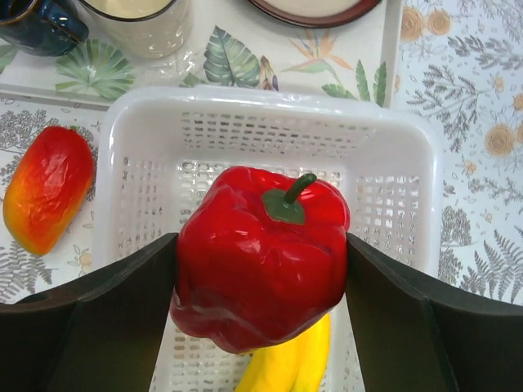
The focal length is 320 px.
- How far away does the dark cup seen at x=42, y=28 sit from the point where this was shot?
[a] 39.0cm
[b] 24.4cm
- [b] 24.4cm
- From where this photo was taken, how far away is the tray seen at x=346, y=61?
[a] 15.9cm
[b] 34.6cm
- [b] 34.6cm
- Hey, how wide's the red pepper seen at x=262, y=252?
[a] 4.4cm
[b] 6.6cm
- [b] 6.6cm
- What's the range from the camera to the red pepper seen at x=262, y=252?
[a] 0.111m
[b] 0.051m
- [a] 0.111m
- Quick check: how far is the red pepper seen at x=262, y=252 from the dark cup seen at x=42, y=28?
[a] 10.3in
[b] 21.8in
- [a] 10.3in
